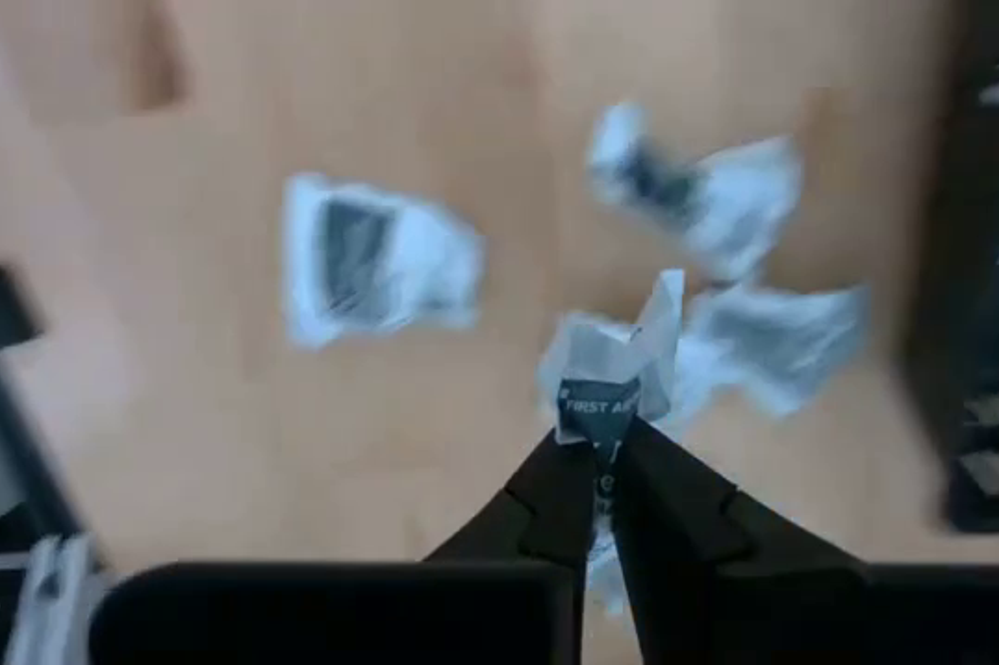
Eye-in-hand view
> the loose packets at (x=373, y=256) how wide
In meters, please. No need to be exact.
It measures about 0.04m.
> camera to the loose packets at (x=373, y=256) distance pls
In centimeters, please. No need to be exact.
The loose packets at (x=373, y=256) sits about 17cm away.
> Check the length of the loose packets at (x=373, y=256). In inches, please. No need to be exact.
My estimate is 2in.
